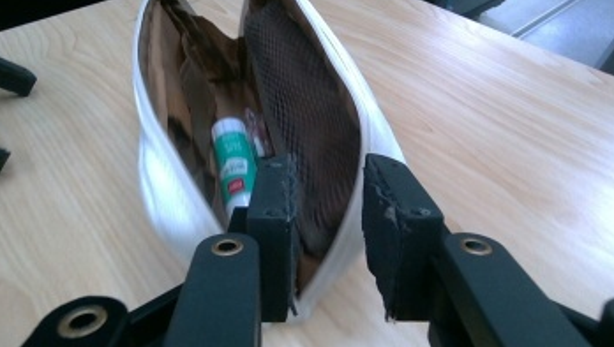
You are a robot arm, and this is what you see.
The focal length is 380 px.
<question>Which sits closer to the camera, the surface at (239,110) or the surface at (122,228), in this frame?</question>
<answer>the surface at (122,228)</answer>
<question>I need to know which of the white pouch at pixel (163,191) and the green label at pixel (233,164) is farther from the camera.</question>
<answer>the green label</answer>
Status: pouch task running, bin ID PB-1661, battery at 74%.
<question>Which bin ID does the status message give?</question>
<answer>PB-1661</answer>
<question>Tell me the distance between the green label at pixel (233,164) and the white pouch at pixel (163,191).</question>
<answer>4.3 in</answer>
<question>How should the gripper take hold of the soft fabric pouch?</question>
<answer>Gently, by one edge</answer>
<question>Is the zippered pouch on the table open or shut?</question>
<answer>The pouch is open.</answer>
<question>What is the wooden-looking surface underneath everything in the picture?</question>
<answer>It is a light wood-grain tabletop.</answer>
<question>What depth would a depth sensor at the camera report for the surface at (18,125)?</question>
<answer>11.8 in</answer>
